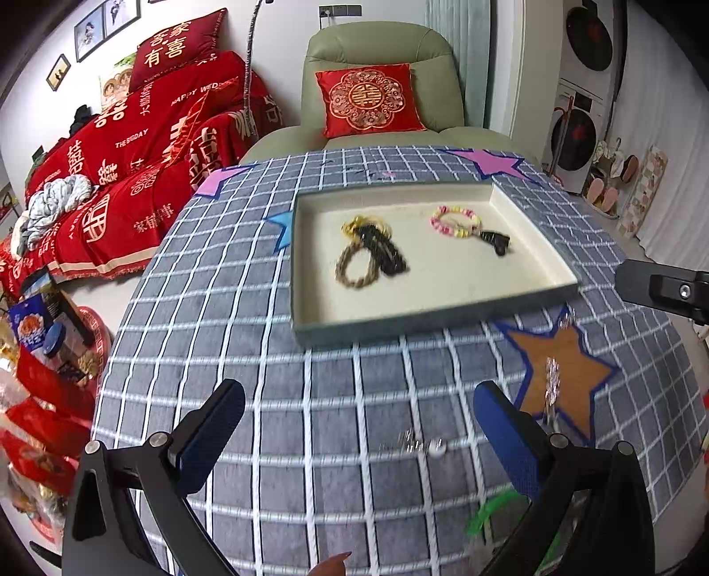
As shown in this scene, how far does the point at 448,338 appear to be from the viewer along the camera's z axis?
222 mm

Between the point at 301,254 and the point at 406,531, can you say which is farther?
the point at 301,254

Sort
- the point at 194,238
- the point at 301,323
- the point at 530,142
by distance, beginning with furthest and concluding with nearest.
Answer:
the point at 530,142
the point at 194,238
the point at 301,323

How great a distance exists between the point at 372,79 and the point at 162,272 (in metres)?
1.100

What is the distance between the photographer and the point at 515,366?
201 mm

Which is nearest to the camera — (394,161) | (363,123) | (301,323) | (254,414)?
(254,414)

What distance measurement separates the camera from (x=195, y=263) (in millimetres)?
305

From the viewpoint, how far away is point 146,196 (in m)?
0.832

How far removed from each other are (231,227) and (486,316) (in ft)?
1.119

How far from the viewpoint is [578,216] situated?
14.26 inches

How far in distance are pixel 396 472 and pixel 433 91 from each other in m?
1.370

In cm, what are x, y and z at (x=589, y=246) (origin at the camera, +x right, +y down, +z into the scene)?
(36.2, -8.8, 30.7)

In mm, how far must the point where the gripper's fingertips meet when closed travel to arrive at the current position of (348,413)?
72

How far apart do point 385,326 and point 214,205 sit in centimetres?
37.8

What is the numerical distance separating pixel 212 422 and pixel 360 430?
124 millimetres

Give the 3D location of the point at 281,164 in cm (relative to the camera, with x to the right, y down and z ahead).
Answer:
(-15.8, -28.7, 49.6)

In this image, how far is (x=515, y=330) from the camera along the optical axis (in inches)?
8.81

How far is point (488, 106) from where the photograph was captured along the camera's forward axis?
102.6 centimetres

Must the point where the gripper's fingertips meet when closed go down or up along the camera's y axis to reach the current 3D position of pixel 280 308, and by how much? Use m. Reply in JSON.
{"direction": "up", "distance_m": 0.030}

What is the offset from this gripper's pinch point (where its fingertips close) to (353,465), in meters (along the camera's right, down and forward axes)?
(-0.003, 0.076, 0.032)

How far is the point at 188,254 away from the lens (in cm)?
32.0

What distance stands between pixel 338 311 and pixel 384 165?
34.0 centimetres

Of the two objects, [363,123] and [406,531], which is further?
[363,123]

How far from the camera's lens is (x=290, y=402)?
193 mm

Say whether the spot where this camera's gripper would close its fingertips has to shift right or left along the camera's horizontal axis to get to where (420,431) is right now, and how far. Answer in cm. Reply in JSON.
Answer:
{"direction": "right", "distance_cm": 4.5}

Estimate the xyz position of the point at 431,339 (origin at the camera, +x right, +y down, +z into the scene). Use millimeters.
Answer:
(62, 30, 222)

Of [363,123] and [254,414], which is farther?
[363,123]
